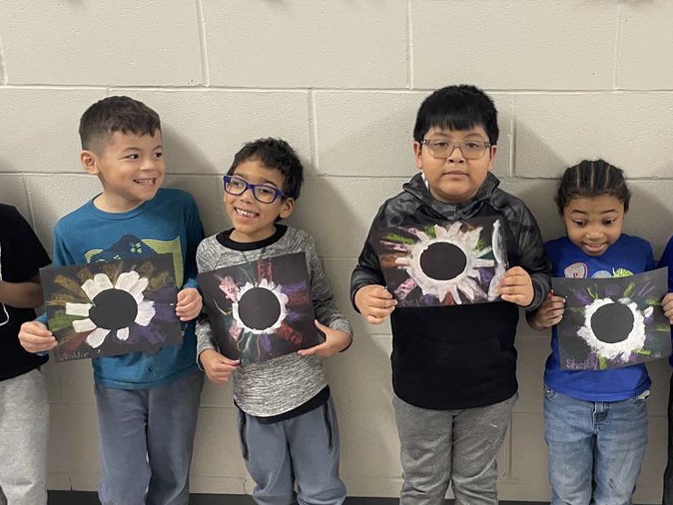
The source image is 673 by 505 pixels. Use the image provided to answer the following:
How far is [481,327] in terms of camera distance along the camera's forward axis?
174 centimetres

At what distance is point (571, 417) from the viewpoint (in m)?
1.82

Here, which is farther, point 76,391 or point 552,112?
point 76,391

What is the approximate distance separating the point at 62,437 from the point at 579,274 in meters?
1.53

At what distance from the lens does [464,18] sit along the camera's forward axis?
1760 millimetres

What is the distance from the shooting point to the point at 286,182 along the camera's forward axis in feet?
6.06

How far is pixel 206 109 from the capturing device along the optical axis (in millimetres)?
1941

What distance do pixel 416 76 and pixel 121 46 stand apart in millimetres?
720

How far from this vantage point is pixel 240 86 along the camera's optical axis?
75.1 inches

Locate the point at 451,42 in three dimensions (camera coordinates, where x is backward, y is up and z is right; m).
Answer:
(-1.78, 0.49, 0.27)

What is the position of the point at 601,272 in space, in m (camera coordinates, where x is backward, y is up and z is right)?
(-1.74, -0.05, 0.62)

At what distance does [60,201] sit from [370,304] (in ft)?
2.97

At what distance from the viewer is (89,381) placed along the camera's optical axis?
221 cm

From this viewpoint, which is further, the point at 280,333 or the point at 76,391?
the point at 76,391

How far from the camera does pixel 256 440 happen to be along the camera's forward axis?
1.97 meters

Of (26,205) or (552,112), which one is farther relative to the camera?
(26,205)

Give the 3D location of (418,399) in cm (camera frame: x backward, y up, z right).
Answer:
(-180, -35, 20)

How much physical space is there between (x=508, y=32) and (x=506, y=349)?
75cm

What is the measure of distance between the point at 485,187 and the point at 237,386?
0.80 metres

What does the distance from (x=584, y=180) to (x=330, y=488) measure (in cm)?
103

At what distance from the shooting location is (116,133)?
1845 mm
